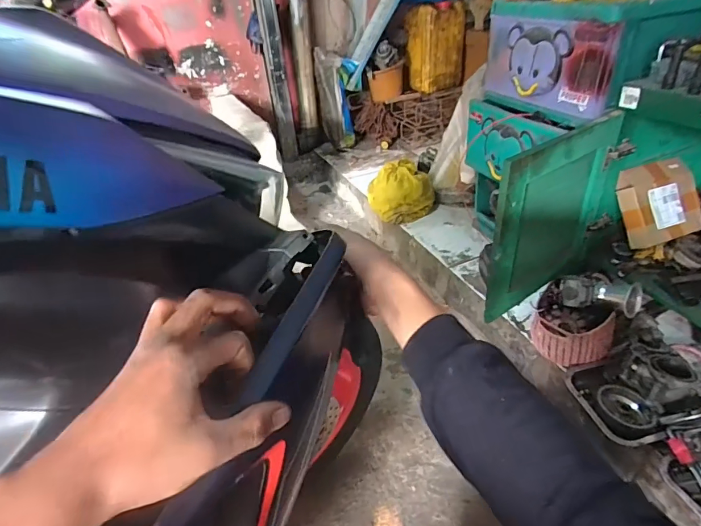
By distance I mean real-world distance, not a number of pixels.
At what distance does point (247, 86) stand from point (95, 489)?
2.057m

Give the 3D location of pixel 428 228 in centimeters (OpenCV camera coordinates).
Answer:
(27.3, -11.8, 149.7)

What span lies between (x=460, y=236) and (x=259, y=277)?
119.7cm

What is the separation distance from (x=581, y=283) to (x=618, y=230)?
0.296 meters

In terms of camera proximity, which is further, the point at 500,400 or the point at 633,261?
the point at 633,261

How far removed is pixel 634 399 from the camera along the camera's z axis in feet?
2.794

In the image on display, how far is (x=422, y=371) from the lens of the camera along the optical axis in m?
0.372

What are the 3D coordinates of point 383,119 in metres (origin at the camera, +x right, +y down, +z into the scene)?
(0.161, -0.699, 2.109)

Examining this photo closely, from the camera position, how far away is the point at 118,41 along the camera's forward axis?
5.487 ft

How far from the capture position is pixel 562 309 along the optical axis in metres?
0.912

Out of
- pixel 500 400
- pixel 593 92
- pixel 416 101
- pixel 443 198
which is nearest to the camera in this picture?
pixel 500 400

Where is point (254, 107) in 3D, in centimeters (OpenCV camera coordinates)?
(-45.4, -74.0, 206.2)

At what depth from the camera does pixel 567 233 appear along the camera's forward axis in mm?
1058

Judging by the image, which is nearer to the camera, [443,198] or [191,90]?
[443,198]

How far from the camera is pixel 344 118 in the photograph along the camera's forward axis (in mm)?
2065

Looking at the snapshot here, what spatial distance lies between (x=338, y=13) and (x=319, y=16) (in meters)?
0.089

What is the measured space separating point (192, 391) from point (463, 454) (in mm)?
222

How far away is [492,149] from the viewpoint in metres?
1.159

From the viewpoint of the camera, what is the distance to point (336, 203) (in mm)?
1885

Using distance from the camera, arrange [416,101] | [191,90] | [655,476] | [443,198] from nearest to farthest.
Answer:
[655,476] → [443,198] → [191,90] → [416,101]

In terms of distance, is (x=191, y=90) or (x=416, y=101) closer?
(x=191, y=90)

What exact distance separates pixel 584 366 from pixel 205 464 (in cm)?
90.2

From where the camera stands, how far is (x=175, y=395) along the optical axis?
23.1cm
